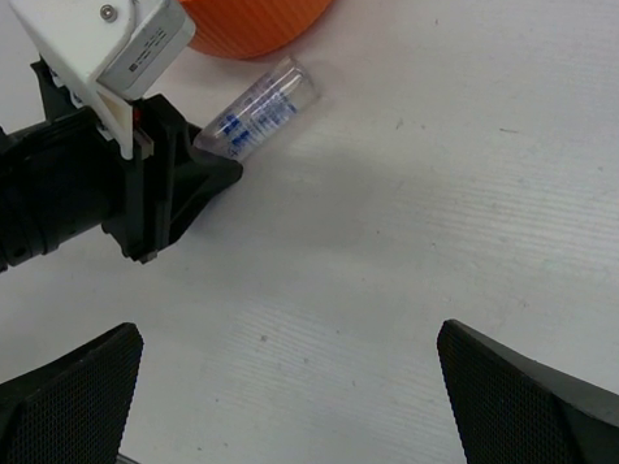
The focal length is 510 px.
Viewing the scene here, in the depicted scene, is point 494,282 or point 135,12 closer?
point 135,12

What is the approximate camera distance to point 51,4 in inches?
7.18

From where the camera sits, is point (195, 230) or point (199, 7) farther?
point (195, 230)

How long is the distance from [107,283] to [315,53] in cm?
22.2

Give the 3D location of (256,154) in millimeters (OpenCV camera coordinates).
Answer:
(-36, -52, 347)

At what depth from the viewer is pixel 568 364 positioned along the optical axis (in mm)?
272

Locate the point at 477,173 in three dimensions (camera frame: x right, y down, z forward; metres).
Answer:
(0.097, -0.033, 0.299)

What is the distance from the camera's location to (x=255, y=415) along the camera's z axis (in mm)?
325

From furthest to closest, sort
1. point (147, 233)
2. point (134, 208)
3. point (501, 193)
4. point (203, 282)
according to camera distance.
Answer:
point (203, 282) → point (501, 193) → point (147, 233) → point (134, 208)

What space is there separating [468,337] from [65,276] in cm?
35.0

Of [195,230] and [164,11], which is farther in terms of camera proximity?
[195,230]

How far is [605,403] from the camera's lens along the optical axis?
0.086 meters

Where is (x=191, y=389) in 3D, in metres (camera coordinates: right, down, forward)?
(-0.081, 0.108, 0.343)

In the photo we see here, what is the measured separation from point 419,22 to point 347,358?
21.1 centimetres

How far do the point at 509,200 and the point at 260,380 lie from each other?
18.7 centimetres

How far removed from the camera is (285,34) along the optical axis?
0.318m

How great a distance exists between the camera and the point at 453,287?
0.970ft

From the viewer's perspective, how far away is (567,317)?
275 mm

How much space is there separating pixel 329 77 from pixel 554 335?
0.206 metres

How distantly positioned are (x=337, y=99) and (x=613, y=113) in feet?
0.511

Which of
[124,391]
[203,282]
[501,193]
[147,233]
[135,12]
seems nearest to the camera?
[124,391]

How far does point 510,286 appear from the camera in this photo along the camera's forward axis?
28.6 cm

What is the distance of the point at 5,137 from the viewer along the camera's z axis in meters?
0.208
